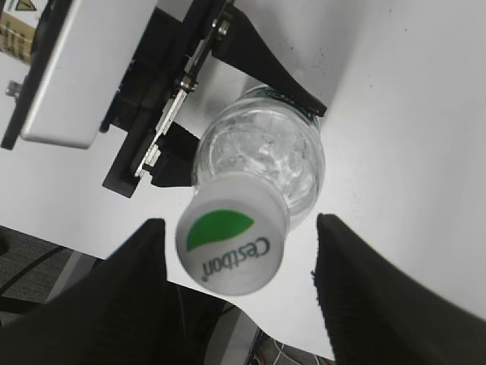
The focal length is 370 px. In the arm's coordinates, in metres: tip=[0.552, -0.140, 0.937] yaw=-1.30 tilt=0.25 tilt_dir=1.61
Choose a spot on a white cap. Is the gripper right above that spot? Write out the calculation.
White cap: at (231, 232)
Where the gripper would land: (241, 246)
Error right in the image ≈ 0.002 m
Error up in the image ≈ 0.017 m
Image right, in the arm's axes = (cos(yaw), sin(yaw)) = (cos(-1.30), sin(-1.30)) = (0.267, -0.964)
Image up, in the arm's axes = (-sin(yaw), cos(yaw)) = (0.964, 0.267)
Move = error right * image right + error up * image up = 0.002 * (0.267, -0.964) + 0.017 * (0.964, 0.267) = (0.017, 0.003) m
New position = tip + move = (0.552, -0.140) + (0.017, 0.003) = (0.569, -0.137) m
Distance to move = sqrt(0.017^2 + 0.003^2) = 0.017 m
Lined up (within 0.02 m)? 0.017 < 0.02, so yes
